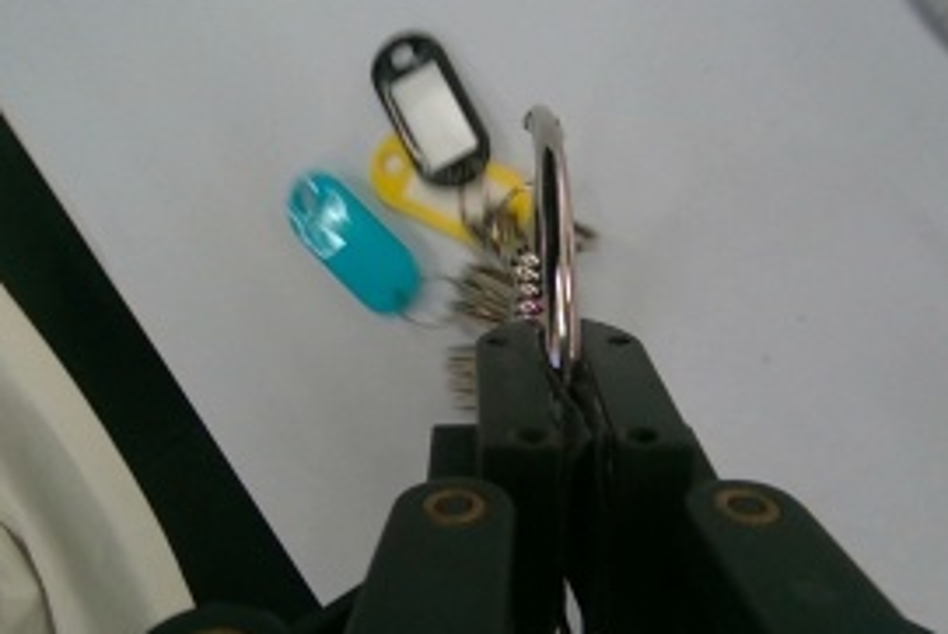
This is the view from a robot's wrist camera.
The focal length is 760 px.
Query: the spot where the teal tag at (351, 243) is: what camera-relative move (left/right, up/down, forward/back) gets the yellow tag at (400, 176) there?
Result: 0.5 inches left / 0.7 inches down / 0.0 inches back
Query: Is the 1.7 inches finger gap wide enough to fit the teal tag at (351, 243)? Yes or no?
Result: Yes
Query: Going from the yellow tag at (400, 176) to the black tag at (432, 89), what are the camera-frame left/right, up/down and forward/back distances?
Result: 0.4 inches right / 0.9 inches up / 0.2 inches back
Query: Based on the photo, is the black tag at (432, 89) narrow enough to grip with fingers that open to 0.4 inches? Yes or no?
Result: No
